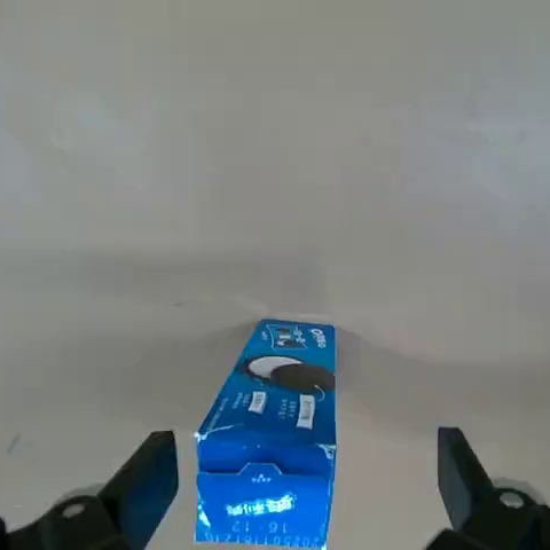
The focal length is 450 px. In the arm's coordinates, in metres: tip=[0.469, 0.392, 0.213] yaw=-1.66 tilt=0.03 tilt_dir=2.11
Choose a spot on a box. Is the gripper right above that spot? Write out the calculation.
Box: at (267, 441)
Where the gripper would land: (332, 311)
Error right in the image ~ -0.022 m
Error up in the image ~ -0.020 m
Image right, in the arm's axes = (cos(yaw), sin(yaw)) = (cos(-1.66), sin(-1.66)) = (-0.089, -0.996)
Image up, in the arm's axes = (-sin(yaw), cos(yaw)) = (0.996, -0.089)
Move = error right * image right + error up * image up = -0.022 * (-0.089, -0.996) + (-0.020) * (0.996, -0.089) = (-0.018, 0.024) m
New position = tip + move = (0.469, 0.392) + (-0.018, 0.024) = (0.451, 0.416) m
Length of the move = sqrt((-0.018)**2 + 0.024**2) = 0.030 m
Lined up (within 0.02 m)? 0.030 >= 0.02, so no
